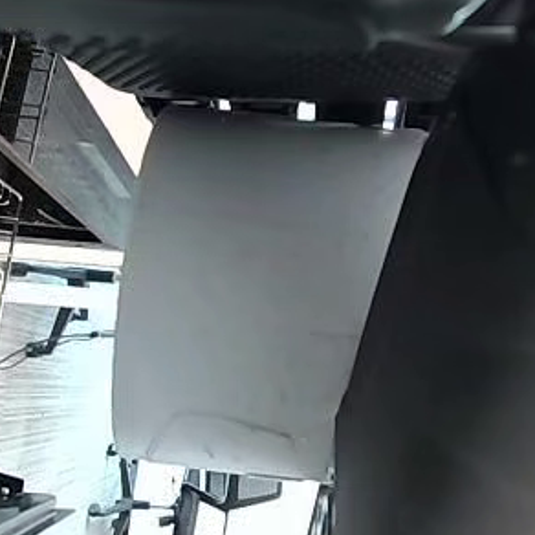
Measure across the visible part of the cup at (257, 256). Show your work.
Actual size ≈ 5.8 cm
Edge pixels: (208, 470), (290, 118)
Size in pixels = √((290 - 208)² + (470 - 118)²) = 361 px
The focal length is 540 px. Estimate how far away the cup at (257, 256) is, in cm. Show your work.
Depth = focal length × actual size / size in pixels = 540 × 5.8 / 361 = 8.7 cm
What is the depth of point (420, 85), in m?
0.070
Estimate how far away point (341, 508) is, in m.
0.070
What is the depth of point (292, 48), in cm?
6.0
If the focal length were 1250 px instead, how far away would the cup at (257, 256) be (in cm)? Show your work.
Depth = focal length × actual size / size in pixels = 1250 × 5.8 / 361 = 20.1 cm
